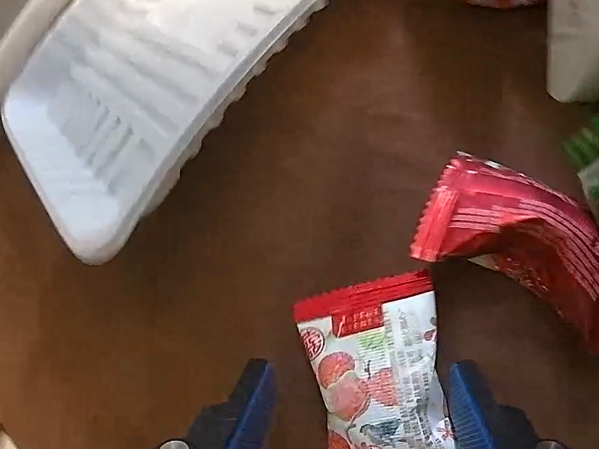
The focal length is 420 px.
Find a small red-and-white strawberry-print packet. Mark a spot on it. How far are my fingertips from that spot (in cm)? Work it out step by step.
Where the fingertips would meet: pixel (359, 374), depth ≈ 13.1 cm
Small red-and-white strawberry-print packet: pixel (384, 390), depth ≈ 12.1 cm
Forward = object depth - fingertip depth = 12.1 - 13.1 = -1.0 cm
Right of the fingertips ≈ 0.7 cm
Down from the fingertips ≈ 0.3 cm
Total distance = √(forward² + right² + down²) = √((-1.0)² + 0.7² + 0.3²) = 1.3 cm
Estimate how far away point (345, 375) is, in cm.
12.5
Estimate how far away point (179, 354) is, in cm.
14.7
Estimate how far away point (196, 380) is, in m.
0.143
